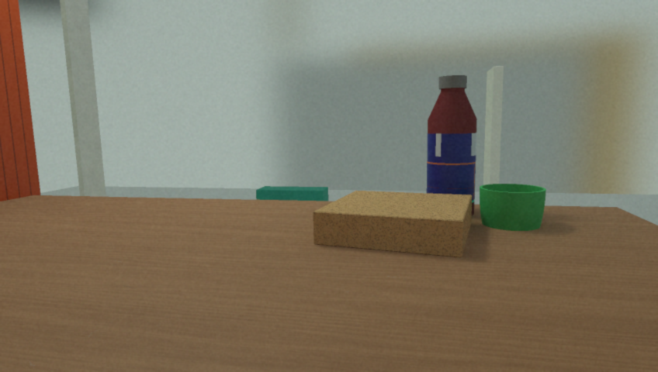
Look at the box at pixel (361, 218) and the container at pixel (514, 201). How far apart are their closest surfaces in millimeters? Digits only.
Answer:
8
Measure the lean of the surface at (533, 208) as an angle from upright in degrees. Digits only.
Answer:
4
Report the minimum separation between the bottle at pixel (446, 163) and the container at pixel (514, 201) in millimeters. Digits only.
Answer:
19
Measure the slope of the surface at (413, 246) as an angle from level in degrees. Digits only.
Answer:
90
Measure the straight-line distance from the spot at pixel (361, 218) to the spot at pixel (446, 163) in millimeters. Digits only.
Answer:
156
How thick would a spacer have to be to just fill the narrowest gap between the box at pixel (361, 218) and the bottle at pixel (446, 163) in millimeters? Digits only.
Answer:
22
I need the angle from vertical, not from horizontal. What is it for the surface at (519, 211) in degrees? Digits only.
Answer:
5
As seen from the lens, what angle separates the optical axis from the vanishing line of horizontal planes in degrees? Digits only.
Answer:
8
